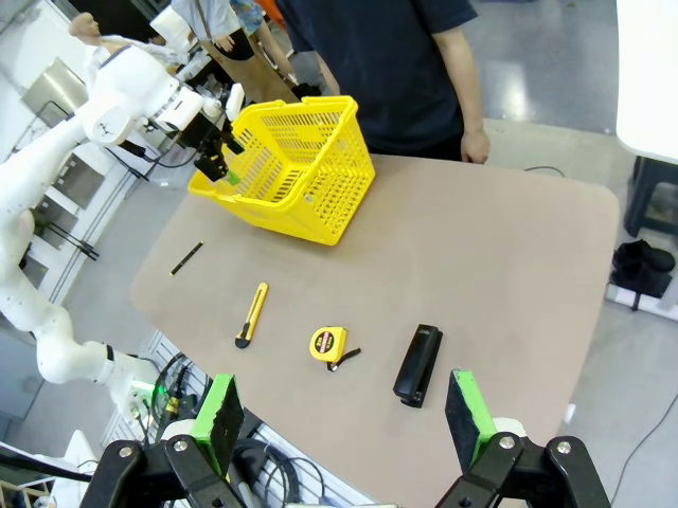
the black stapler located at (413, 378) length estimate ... 11.7 centimetres
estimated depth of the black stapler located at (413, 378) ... 50.6 centimetres
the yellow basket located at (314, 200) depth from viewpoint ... 65.3 centimetres
